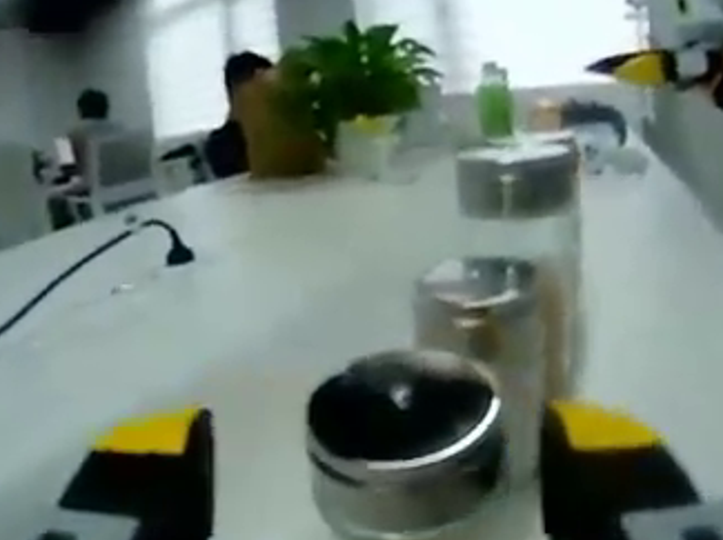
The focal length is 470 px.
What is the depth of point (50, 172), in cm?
262.3
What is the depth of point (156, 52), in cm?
378.9
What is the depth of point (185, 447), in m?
0.089
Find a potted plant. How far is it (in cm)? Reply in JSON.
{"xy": [350, 81], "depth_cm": 100.1}
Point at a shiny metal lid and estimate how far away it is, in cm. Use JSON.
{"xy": [512, 181], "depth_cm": 19.2}
